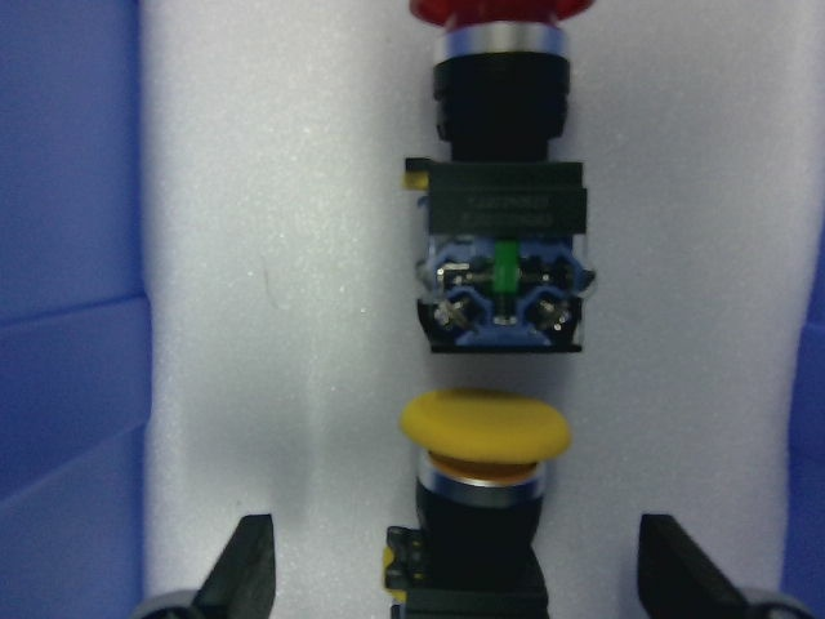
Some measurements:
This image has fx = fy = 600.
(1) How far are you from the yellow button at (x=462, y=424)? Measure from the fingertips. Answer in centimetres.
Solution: roughly 4.3 centimetres
